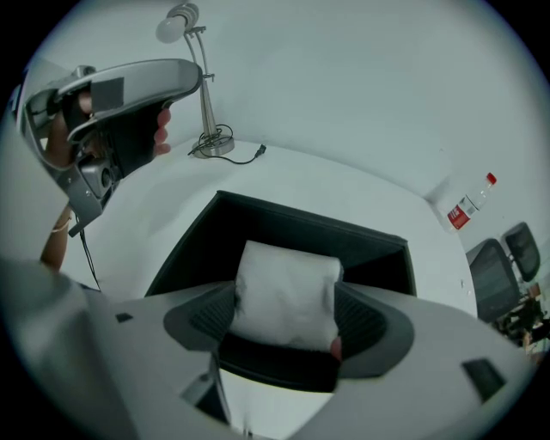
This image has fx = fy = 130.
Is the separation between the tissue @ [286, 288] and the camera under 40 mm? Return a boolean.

false

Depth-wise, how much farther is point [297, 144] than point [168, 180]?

113 mm

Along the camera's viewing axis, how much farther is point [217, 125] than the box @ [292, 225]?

317 mm

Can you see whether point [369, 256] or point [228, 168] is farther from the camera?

point [228, 168]

